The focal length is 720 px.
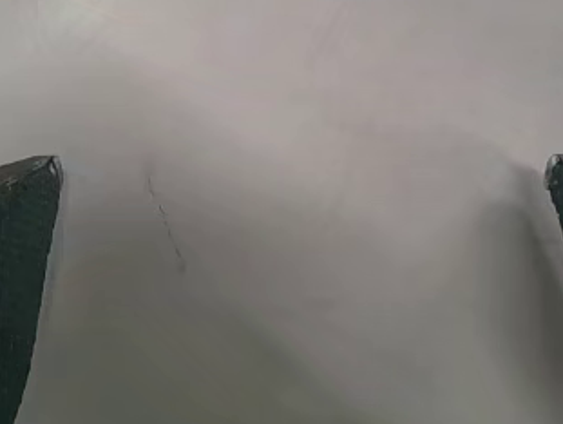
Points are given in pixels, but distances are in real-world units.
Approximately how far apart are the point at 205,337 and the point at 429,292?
0.107ft

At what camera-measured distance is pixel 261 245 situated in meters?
0.11

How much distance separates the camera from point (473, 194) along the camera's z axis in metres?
0.11

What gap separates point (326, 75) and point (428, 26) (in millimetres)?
21

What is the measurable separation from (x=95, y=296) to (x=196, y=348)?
0.02 metres

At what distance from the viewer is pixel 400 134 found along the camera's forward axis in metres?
0.12

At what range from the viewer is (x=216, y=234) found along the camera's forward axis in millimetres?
107

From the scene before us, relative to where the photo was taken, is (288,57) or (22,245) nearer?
(22,245)

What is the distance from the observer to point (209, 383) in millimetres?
99

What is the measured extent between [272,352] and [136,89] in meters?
0.05

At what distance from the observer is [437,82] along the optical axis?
11.9cm

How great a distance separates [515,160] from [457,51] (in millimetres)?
22

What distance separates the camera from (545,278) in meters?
0.11

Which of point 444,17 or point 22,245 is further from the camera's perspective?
point 444,17

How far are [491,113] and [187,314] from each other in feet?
0.19

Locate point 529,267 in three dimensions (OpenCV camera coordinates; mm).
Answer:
(36, 8, 108)

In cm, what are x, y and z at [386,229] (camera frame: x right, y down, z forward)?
(1.5, 0.2, 10.9)

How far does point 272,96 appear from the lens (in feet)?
0.38

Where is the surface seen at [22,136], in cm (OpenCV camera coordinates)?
(-4.1, -1.2, 11.1)

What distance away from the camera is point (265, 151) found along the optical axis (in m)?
0.11
